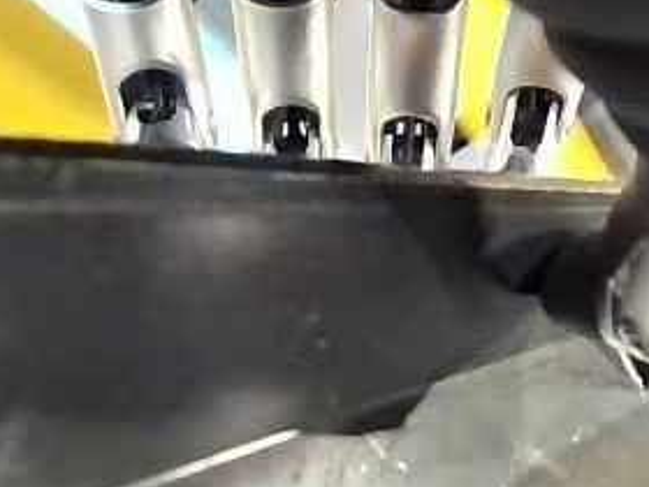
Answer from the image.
Taking 3 in as the threshold, is the spot at pixel (478, 379) beyond it from the camera? Yes or no?
Answer: Yes.
Taking 2 in as the threshold, is the spot at pixel (19, 163) beyond it from the camera? Yes or no?
Answer: Yes.
Taking 4 in as the threshold, is the spot at pixel (86, 214) beyond it from the camera? Yes or no?
Answer: No.
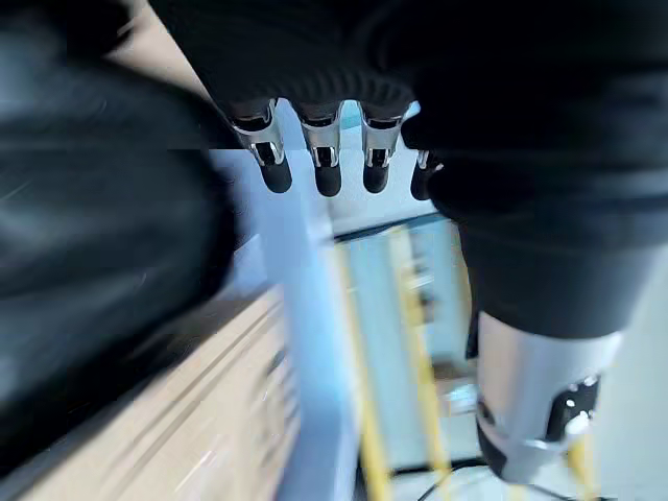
Taking 1 in as the threshold, is the spot at pixel (575, 285) beyond it from the camera? Yes or no?
Answer: Yes.
Taking 1 in as the threshold, is the spot at pixel (537, 358) beyond it from the camera? Yes or no?
Answer: Yes.
Taking 3 in as the threshold, is the spot at pixel (492, 249) beyond it from the camera? Yes or no?
Answer: No.
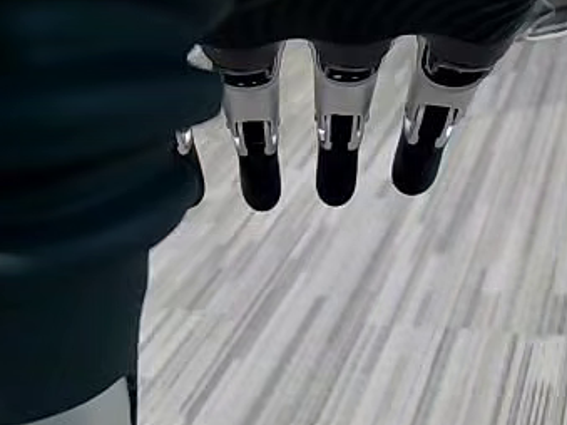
Taking 1.4 in as the threshold, is the spot at pixel (181, 215) beyond it from the camera? Yes or no?
Answer: Yes.
Taking 23 in as the threshold, is the spot at pixel (144, 373) beyond it from the camera? Yes or no?
Answer: Yes.
Taking 1 in as the threshold, is the spot at pixel (44, 362) beyond it from the camera? Yes or no?
Answer: Yes.
